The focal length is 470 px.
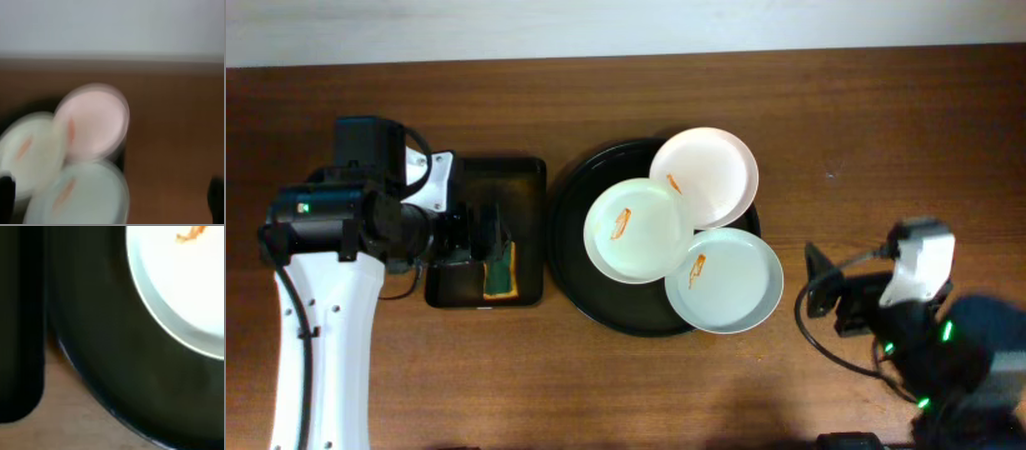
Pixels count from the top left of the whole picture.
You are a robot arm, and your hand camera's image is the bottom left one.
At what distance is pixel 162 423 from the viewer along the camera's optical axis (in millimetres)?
378

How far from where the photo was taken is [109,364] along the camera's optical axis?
0.355 m

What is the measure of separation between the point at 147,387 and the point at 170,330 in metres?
0.050

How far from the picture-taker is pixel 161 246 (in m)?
0.356

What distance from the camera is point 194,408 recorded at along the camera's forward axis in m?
0.389

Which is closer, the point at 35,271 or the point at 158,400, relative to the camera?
the point at 35,271

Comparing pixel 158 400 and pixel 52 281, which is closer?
pixel 52 281

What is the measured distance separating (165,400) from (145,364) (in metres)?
0.035

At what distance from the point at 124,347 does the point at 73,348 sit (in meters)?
0.042

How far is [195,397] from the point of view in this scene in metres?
0.388

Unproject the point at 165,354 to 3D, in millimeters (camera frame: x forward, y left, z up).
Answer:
(374, -40, -13)

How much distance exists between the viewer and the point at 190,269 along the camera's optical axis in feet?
1.206

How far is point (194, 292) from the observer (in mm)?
371

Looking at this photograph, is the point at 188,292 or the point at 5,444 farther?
the point at 188,292

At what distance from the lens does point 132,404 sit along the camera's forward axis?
366mm

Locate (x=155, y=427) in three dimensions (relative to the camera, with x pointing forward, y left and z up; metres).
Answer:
(0.373, -0.034, -0.071)

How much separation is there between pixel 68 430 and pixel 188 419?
10.2 centimetres
